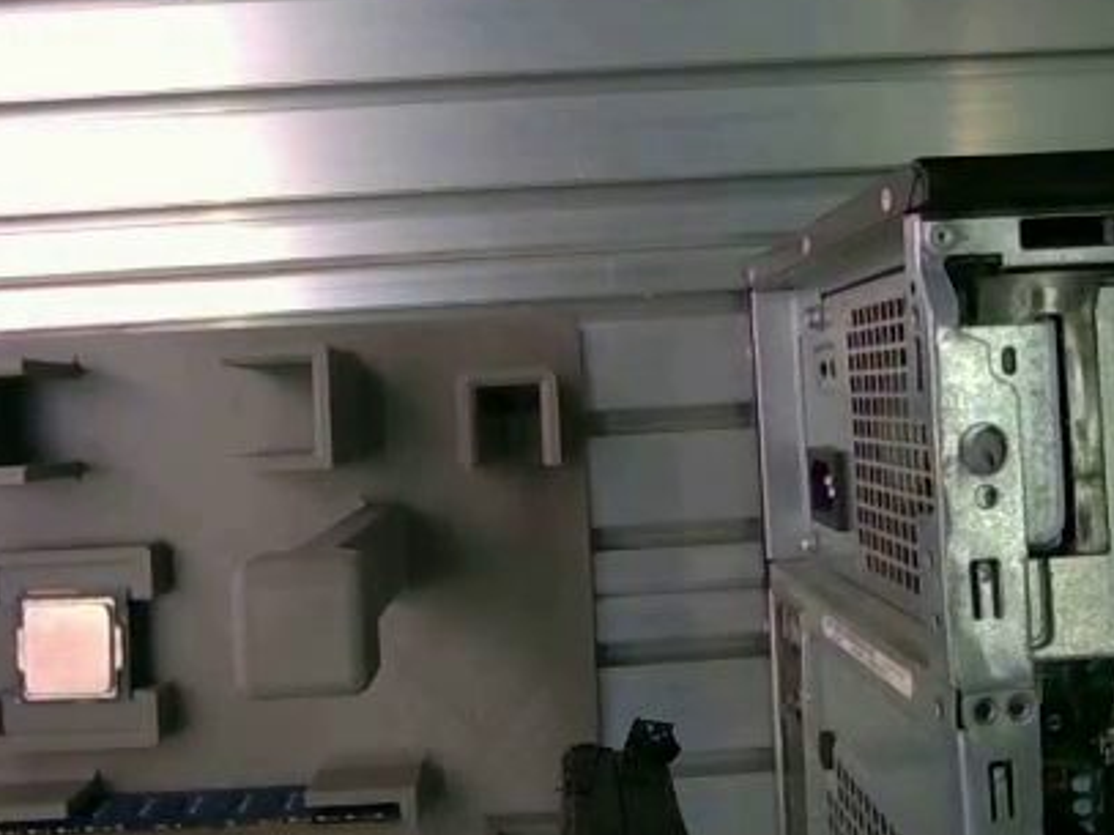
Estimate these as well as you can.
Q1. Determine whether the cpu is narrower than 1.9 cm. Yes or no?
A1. No.

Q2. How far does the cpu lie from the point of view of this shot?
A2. 35.2 cm.

